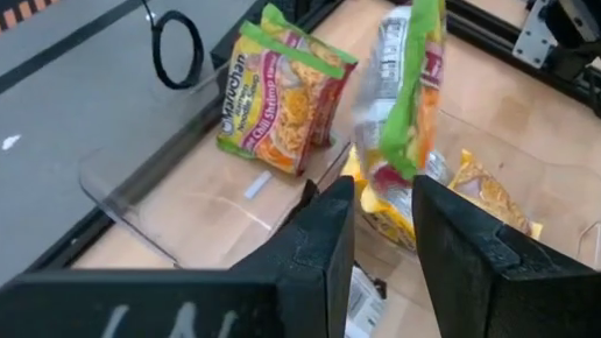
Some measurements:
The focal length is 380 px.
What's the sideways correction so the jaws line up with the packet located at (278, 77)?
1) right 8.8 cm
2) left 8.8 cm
2
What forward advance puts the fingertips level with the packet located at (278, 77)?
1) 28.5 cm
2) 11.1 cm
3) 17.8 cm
1
